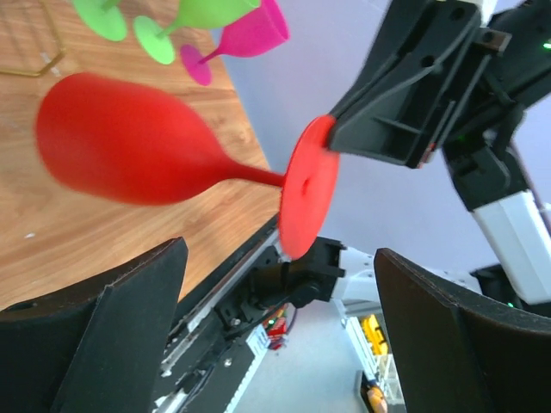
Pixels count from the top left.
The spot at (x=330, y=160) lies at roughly 0.19 m from the camera.
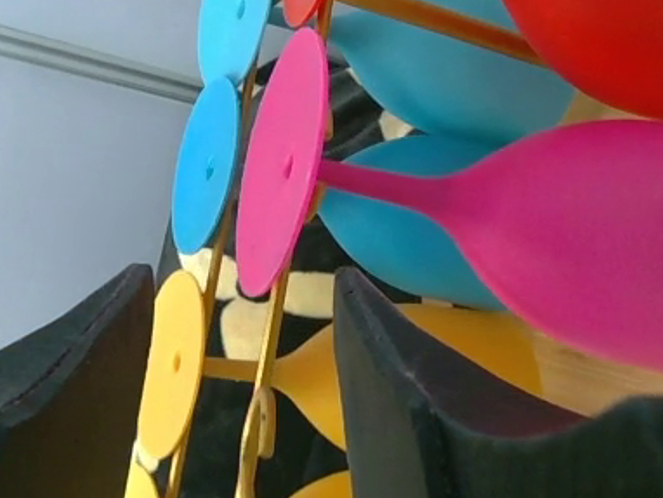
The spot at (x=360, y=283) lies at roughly 0.13 m from the camera.
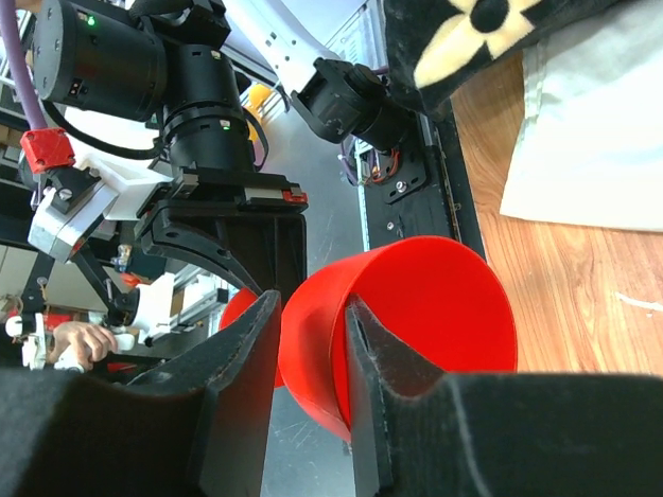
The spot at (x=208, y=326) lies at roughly 0.88 m from the camera.
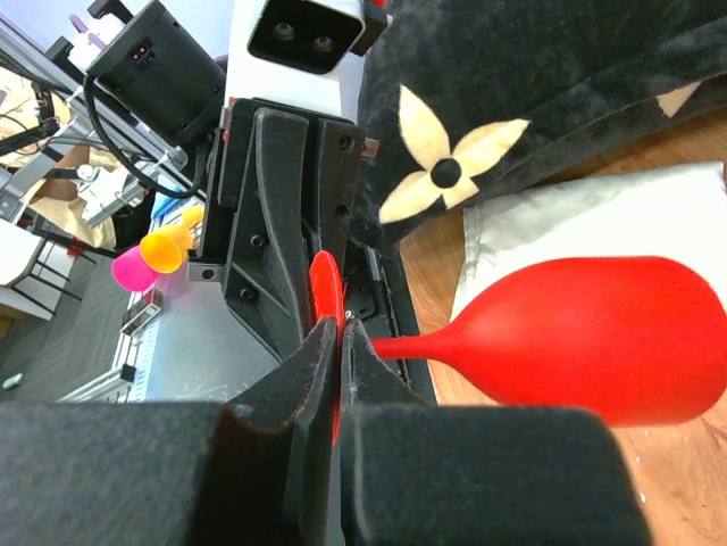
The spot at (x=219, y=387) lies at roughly 0.64 m from the camera.
